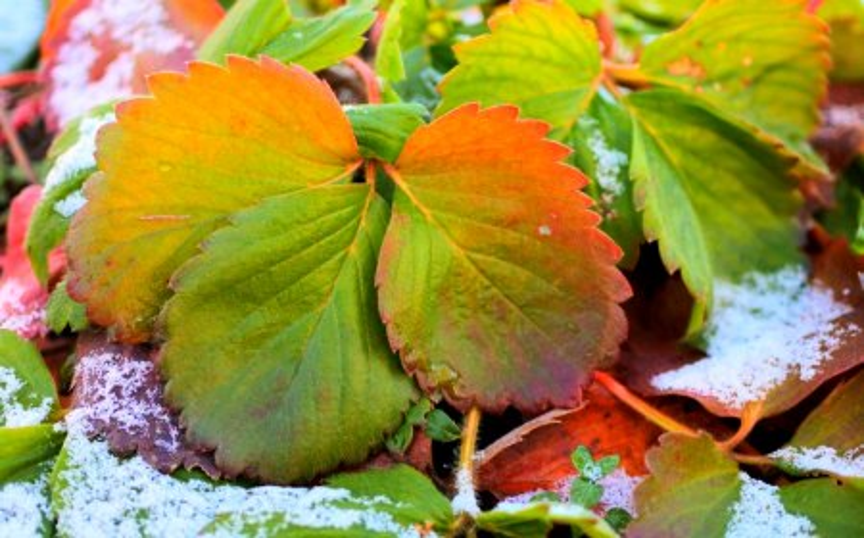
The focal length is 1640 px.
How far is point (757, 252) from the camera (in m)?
0.334
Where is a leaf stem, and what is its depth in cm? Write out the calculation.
Pixel: (642, 406)
Edge pixels: (594, 373), (696, 435)
Apparent size = sqrt((696 - 594)^2 + (435 - 373)^2) = 119 px
Physical size: about 2.2 cm
Depth = focal length * physical size / apparent size = 1640 * 2.2 / 119 = 30.3 cm
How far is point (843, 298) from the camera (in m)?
0.325
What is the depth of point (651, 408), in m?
0.308
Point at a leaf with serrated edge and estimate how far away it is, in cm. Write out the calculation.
Pixel: (496, 264)
Edge pixels: (457, 110), (534, 410)
Apparent size = sqrt((534 - 457)^2 + (410 - 110)^2) = 310 px
Physical size: about 5.4 cm
Depth = focal length * physical size / apparent size = 1640 * 5.4 / 310 = 28.6 cm
